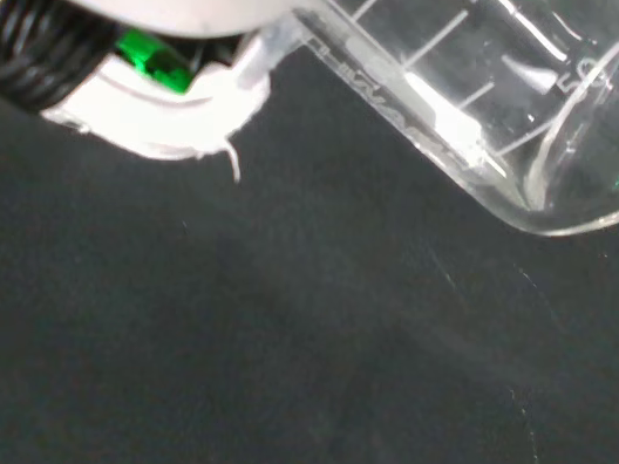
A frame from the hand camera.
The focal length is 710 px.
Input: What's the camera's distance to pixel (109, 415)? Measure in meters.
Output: 0.218 meters, roughly.
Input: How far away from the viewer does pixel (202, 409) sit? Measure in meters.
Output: 0.228 meters or so.
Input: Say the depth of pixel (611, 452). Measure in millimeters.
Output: Its depth is about 274 millimeters.
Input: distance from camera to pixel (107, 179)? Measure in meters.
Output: Looks like 0.236 meters.
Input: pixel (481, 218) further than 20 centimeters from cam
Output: yes
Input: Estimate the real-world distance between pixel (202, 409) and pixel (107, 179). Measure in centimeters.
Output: Roughly 8.0 centimeters in a straight line.
